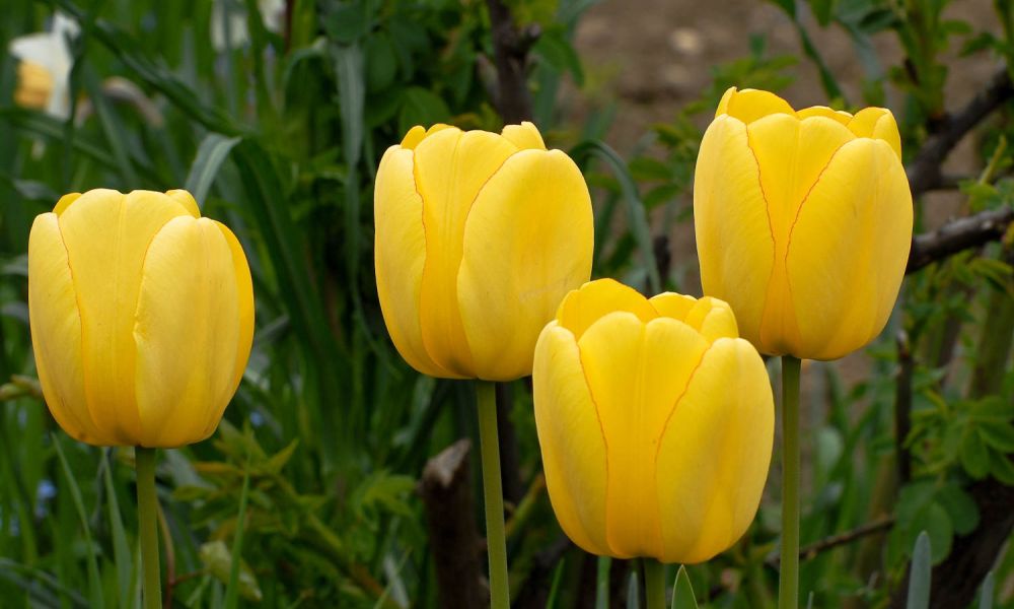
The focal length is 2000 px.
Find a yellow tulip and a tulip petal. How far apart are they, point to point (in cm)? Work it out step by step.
Yellow tulip: pixel (650, 423), depth ≈ 46.1 cm
Tulip petal: pixel (112, 293), depth ≈ 49.4 cm
Difference across the image ≈ 13.4 cm
Depth difference = 49.4 − 46.1 = 3.3 cm
Total distance = √(difference across the image² + depth difference²) = √(13.4² + 3.3²) = 13.8 cm
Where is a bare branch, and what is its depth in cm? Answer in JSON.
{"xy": [839, 540], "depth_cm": 73.7}
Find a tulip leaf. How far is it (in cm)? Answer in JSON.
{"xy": [631, 203], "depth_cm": 68.4}
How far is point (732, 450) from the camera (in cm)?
46.4
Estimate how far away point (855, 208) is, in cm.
48.8
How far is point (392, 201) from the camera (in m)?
0.500
